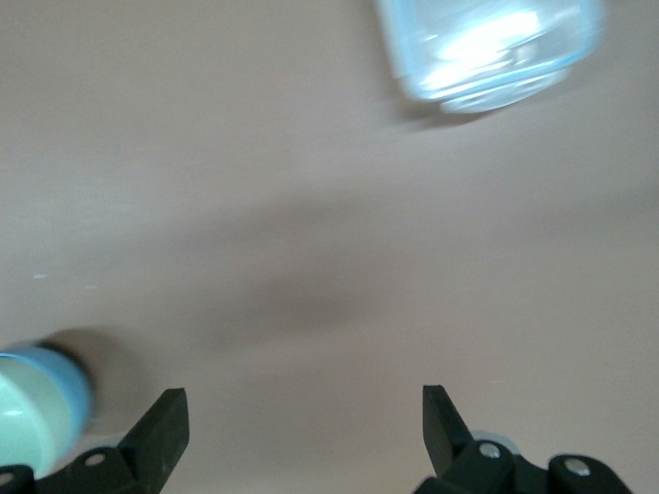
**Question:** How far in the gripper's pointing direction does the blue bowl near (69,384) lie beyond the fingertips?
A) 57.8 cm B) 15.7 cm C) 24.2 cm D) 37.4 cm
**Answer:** C

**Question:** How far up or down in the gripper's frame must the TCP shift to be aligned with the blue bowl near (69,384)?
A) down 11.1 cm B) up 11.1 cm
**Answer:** A

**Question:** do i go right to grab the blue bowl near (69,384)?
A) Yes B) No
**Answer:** B

